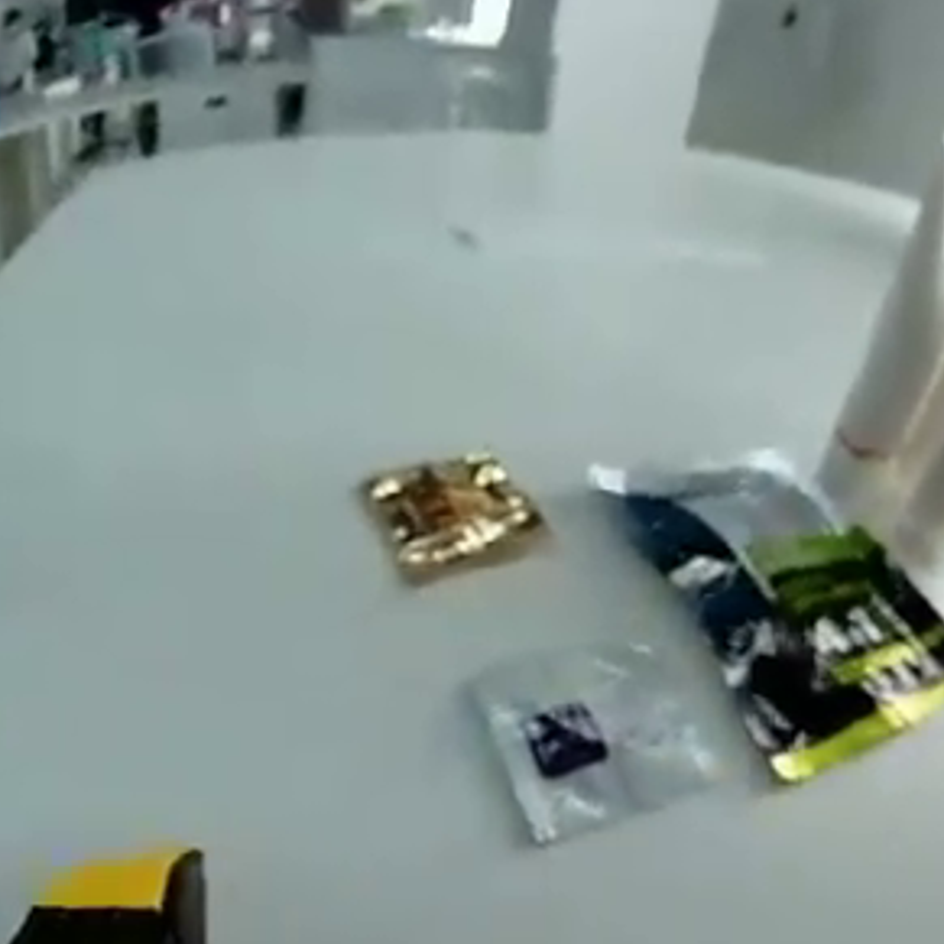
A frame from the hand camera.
Prompt: is the gold packet @ (452,517) thinner than 10 cm across
Answer yes or no.
Response: yes

Prompt: Work out how far the gold packet @ (452,517) is from the camera's viewpoint. Report lengths in centimeters.
Response: roughly 27.5 cm

